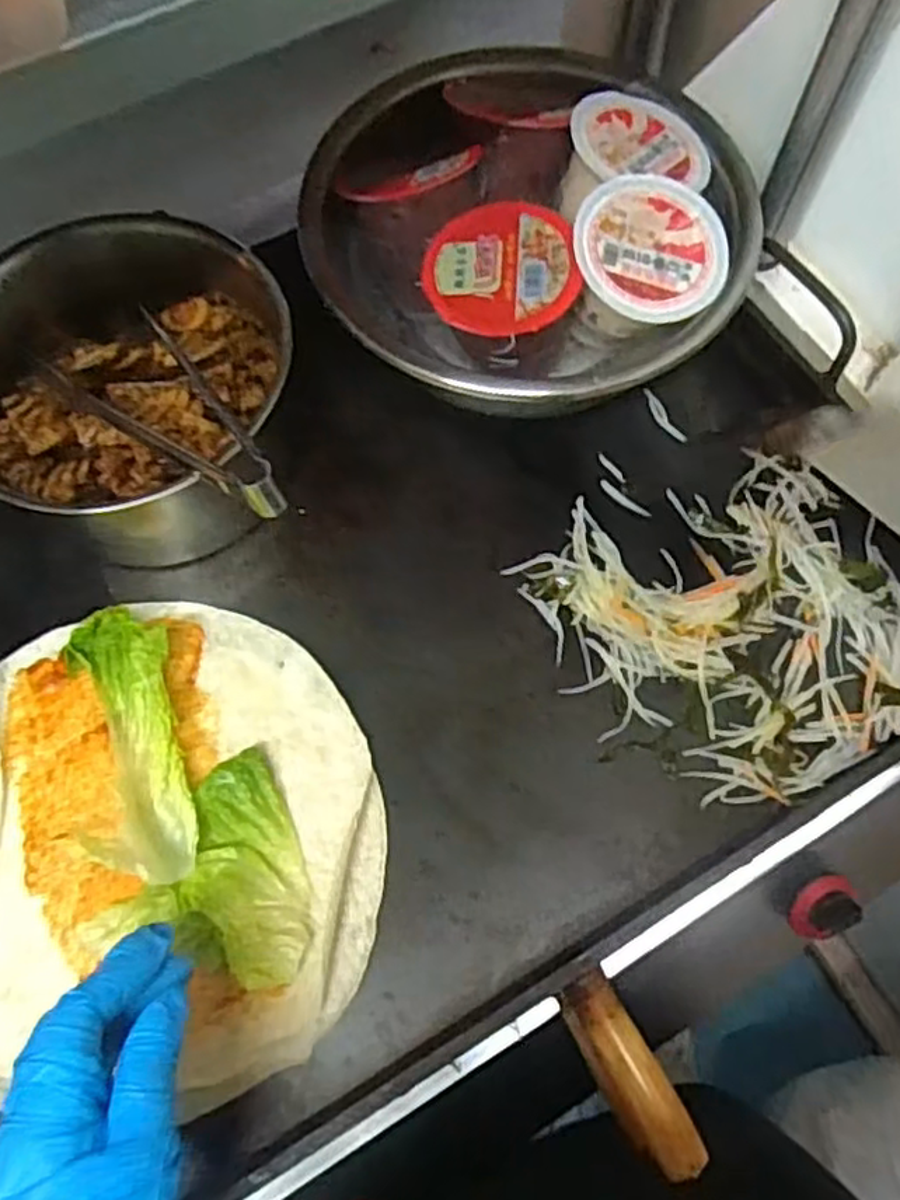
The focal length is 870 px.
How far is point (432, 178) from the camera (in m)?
0.504
